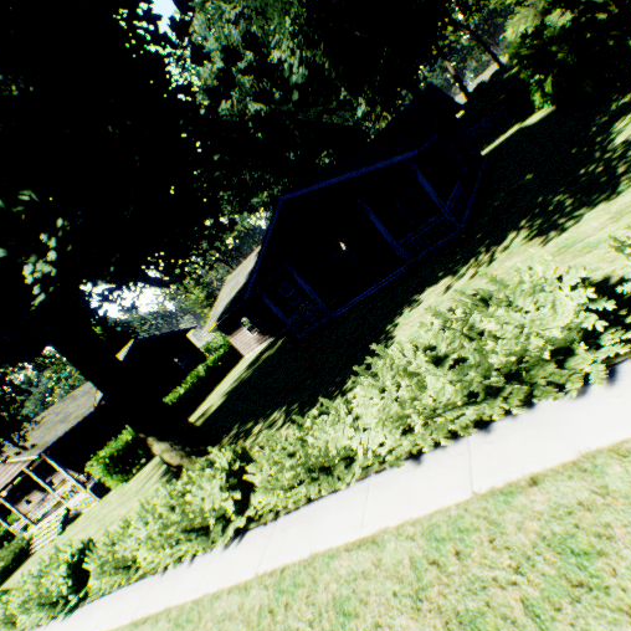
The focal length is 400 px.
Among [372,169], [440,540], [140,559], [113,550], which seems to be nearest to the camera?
[440,540]

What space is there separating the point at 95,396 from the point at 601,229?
103ft

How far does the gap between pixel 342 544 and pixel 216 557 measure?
3699mm

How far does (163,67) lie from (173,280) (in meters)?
5.27

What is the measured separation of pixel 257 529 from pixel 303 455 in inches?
77.5

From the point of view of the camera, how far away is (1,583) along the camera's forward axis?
1004 inches

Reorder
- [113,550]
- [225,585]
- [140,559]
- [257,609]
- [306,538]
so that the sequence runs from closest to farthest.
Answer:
[257,609]
[306,538]
[225,585]
[140,559]
[113,550]

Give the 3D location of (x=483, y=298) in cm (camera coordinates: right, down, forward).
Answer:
(247, -24, 567)

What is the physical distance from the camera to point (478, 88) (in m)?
52.5

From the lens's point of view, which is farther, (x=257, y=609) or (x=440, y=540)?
(x=257, y=609)

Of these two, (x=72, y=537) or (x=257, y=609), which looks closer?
(x=257, y=609)

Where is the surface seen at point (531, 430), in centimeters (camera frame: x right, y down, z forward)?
(267, 142, 471)

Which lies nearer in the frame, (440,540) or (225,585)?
(440,540)

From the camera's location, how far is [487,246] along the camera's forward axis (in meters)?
12.0

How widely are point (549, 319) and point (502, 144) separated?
92.2 feet

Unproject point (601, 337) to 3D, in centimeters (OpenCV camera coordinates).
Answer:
(367, 28, 487)

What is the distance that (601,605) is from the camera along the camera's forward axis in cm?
282

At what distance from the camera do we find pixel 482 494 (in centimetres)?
444

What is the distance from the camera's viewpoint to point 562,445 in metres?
4.22

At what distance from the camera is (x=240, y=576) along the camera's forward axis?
671 cm

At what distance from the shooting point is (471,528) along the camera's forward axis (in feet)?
13.7

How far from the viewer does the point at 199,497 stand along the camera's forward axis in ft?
27.4

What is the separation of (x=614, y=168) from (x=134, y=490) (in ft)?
75.9
